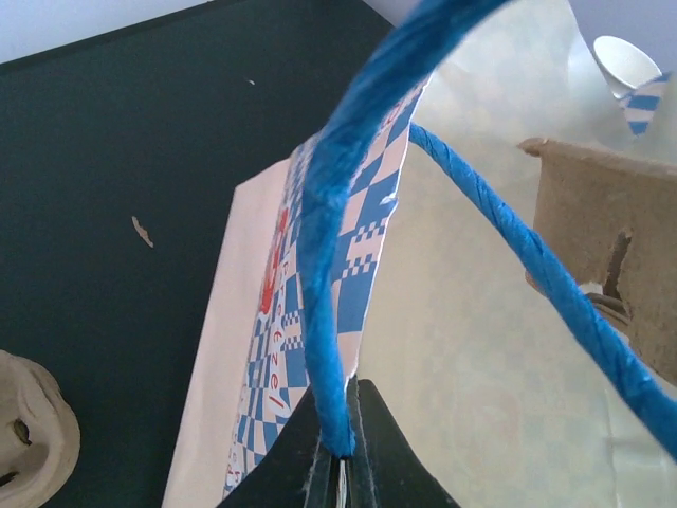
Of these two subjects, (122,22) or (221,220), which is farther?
(122,22)

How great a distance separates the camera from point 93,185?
1.390 feet

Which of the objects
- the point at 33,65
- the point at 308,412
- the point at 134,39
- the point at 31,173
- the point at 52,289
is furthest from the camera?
the point at 134,39

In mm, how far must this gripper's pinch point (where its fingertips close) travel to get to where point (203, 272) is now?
347

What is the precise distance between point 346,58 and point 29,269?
502mm

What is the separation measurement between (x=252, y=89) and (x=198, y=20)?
0.15 metres

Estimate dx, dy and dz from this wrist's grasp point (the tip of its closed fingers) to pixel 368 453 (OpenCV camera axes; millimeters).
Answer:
(4, -5, -36)

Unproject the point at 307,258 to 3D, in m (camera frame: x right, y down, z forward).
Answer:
(-0.005, 0.000, 0.059)

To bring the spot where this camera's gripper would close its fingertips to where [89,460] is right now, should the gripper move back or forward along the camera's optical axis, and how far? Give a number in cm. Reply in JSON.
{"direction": "forward", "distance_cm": 22.2}

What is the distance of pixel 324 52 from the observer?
62.5 centimetres

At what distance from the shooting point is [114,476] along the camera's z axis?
12.51 inches

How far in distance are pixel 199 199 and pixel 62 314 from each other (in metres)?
0.17

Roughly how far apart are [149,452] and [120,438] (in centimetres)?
2.6

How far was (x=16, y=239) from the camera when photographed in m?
0.38

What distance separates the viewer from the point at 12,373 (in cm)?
27.0

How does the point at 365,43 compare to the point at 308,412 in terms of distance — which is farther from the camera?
the point at 365,43

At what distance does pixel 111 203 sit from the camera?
1.378 feet

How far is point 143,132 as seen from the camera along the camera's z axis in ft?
1.54

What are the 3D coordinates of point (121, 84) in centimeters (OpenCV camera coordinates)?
(-26.3, -20.8, 49.4)

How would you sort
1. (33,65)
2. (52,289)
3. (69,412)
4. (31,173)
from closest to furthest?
(69,412) < (52,289) < (31,173) < (33,65)

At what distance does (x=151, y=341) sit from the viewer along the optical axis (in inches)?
14.60

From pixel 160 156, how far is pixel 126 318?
190 mm

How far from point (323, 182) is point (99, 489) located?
14.36 inches

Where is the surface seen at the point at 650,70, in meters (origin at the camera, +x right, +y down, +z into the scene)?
(0.344, -0.207, 0.455)

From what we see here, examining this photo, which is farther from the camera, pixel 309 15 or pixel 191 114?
pixel 309 15

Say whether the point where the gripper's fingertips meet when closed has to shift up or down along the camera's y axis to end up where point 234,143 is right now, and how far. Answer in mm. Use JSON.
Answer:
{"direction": "up", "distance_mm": 170}

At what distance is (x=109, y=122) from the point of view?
18.28 inches
